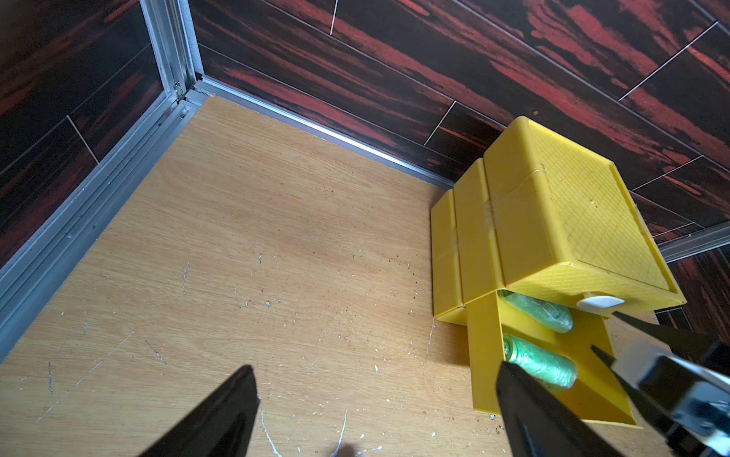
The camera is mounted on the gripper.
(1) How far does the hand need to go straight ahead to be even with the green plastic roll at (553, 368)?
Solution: 5.7 inches.
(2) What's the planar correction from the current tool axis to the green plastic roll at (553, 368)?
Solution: Right 8.6 inches, down 7.5 inches.
